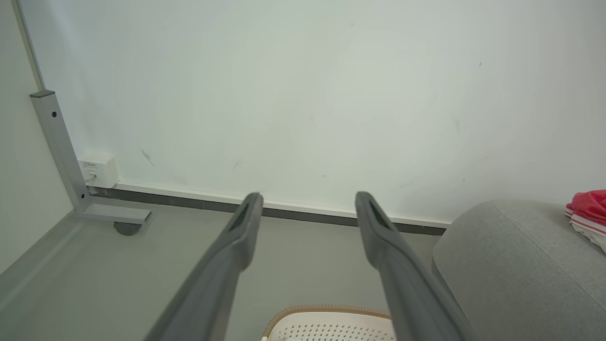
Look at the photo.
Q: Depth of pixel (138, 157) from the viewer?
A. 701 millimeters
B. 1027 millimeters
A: A
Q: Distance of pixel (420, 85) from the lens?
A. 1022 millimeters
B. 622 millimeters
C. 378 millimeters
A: B
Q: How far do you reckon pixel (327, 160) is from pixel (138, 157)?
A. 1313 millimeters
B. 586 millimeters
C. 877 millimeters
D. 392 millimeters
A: B
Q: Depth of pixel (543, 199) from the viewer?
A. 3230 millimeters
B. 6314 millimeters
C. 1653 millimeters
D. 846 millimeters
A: D
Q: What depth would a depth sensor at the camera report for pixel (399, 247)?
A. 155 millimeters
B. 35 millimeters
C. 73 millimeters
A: C
